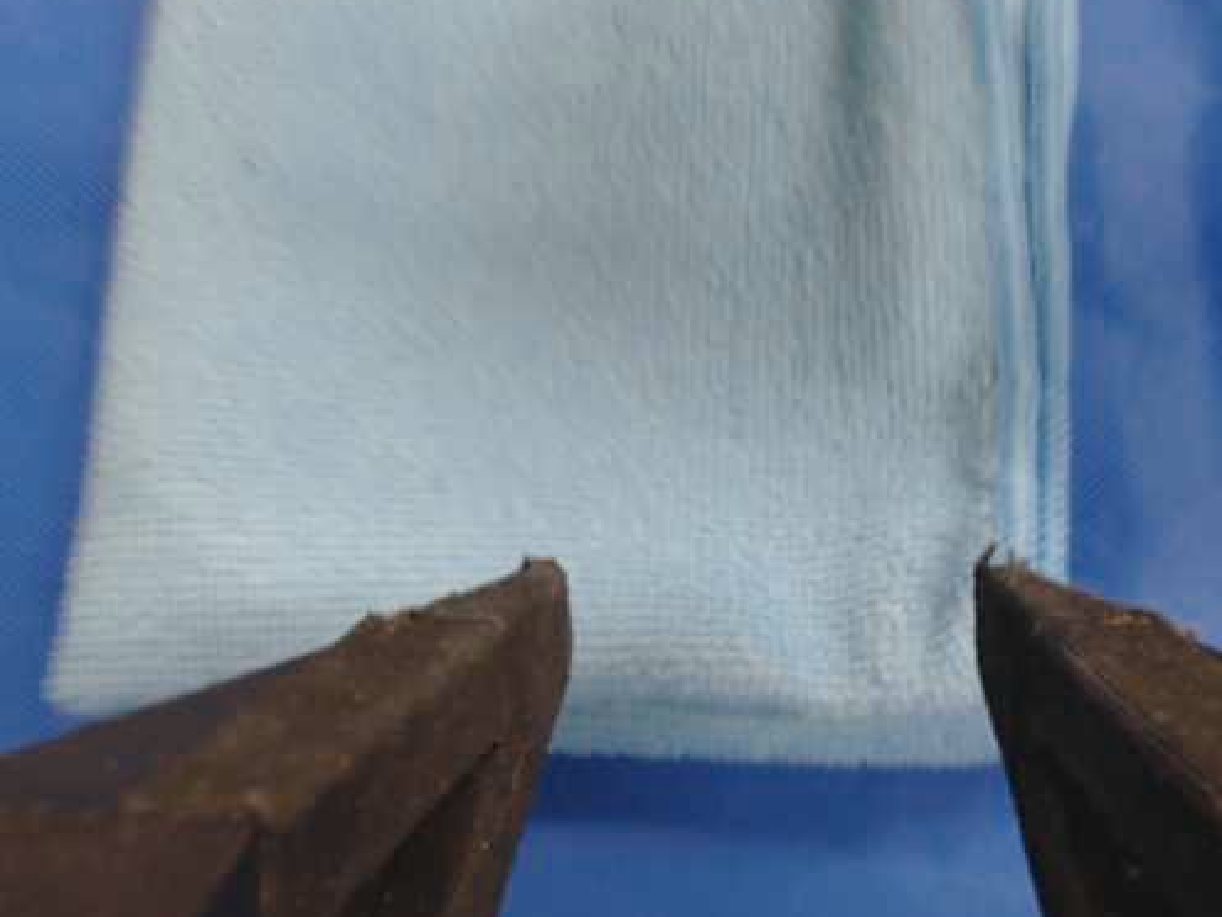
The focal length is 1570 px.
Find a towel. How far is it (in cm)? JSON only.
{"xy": [565, 336], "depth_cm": 22.4}
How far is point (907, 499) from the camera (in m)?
0.211
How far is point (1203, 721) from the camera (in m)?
0.099
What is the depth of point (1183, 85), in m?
0.239
